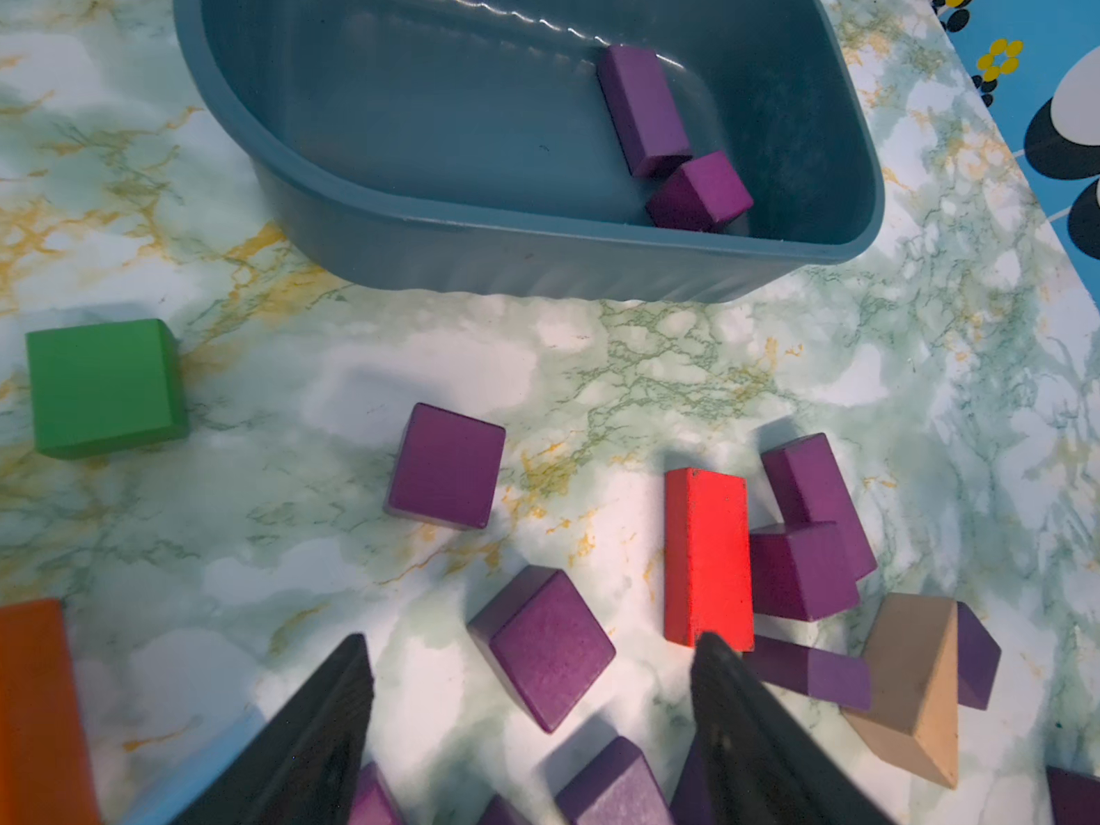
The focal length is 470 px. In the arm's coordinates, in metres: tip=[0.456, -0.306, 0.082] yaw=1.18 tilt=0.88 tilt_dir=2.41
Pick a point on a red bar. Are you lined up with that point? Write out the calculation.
Red bar: pixel (707, 557)
Where the gripper would land if it went straight down: (448, 623)
Offset right in the picture ≈ 0.096 m
Offset up in the picture ≈ 0.020 m
Picture right, in the arm's axes = (cos(yaw), sin(yaw)) = (cos(1.18), sin(1.18)) = (0.381, 0.925)
Picture up, in the arm's axes = (-sin(yaw), cos(yaw)) = (-0.925, 0.381)
Move = offset right × picture right + offset up × picture up = 0.096 × (0.381, 0.925) + 0.020 × (-0.925, 0.381) = (0.018, 0.096) m
New position = tip + move = (0.456, -0.306) + (0.018, 0.096) = (0.474, -0.210) m
Length of the move = √(0.018² + 0.096²) = 0.098 m
Lined up (within 0.02 m)? 0.098 ≥ 0.02, so no
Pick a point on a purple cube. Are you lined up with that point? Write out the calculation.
Purple cube: pixel (545, 653)
Where the gripper would land if it went straight down: (448, 623)
Offset right in the picture ≈ 0.022 m
Offset up in the picture ≈ -0.005 m
Picture right, in the arm's axes = (cos(yaw), sin(yaw)) = (cos(1.18), sin(1.18)) = (0.381, 0.925)
Picture up, in the arm's axes = (-sin(yaw), cos(yaw)) = (-0.925, 0.381)
Move = offset right × picture right + offset up × picture up = 0.022 × (0.381, 0.925) + (-0.005) × (-0.925, 0.381) = (0.013, 0.018) m
New position = tip + move = (0.456, -0.306) + (0.013, 0.018) = (0.469, -0.288) m
Length of the move = √(0.013² + 0.018²) = 0.022 m
Lined up (within 0.02 m)? 0.022 ≥ 0.02, so no
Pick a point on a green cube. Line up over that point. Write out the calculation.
Green cube: pixel (104, 386)
Where the gripper would land if it went straight down: (448, 623)
Offset right in the picture ≈ -0.099 m
Offset up in the picture ≈ 0.060 m
Picture right, in the arm's axes = (cos(yaw), sin(yaw)) = (cos(1.18), sin(1.18)) = (0.381, 0.925)
Picture up, in the arm's axes = (-sin(yaw), cos(yaw)) = (-0.925, 0.381)
Move = offset right × picture right + offset up × picture up = -0.099 × (0.381, 0.925) + 0.060 × (-0.925, 0.381) = (-0.093, -0.069) m
New position = tip + move = (0.456, -0.306) + (-0.093, -0.069) = (0.363, -0.375) m
Length of the move = √((-0.093)² + (-0.069)²) = 0.116 m
Lined up before the move (within 0.02 m)? 0.116 ≥ 0.02, so no
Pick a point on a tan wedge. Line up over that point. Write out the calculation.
Tan wedge: pixel (917, 695)
Where the gripper would land if it went straight down: (448, 623)
Offset right in the picture ≈ 0.179 m
Offset up in the picture ≈ -0.029 m
Picture right, in the arm's axes = (cos(yaw), sin(yaw)) = (cos(1.18), sin(1.18)) = (0.381, 0.925)
Picture up, in the arm's axes = (-sin(yaw), cos(yaw)) = (-0.925, 0.381)
Move = offset right × picture right + offset up × picture up = 0.179 × (0.381, 0.925) + (-0.029) × (-0.925, 0.381) = (0.095, 0.155) m
New position = tip + move = (0.456, -0.306) + (0.095, 0.155) = (0.551, -0.151) m
Length of the move = √(0.095² + 0.155²) = 0.182 m
Lined up before the move (within 0.02 m)? 0.182 ≥ 0.02, so no
